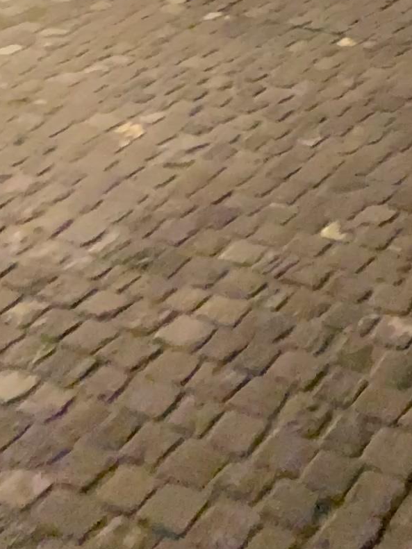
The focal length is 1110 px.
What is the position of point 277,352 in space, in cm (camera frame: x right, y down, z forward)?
(14, 16, 226)

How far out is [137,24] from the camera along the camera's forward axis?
398 cm

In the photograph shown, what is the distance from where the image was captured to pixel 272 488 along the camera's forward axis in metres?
1.95

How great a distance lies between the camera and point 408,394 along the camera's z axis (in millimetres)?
2126

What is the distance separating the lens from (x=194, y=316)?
2389 millimetres

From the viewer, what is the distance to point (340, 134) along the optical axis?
122 inches

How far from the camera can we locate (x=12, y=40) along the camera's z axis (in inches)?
153

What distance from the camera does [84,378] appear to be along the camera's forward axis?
2229 millimetres

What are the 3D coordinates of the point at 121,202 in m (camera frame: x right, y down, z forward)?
(-0.21, -0.18, 2.84)

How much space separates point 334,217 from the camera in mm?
2708

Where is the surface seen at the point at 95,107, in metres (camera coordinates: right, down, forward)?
(-0.33, -0.50, 3.34)

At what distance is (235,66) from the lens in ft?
11.8
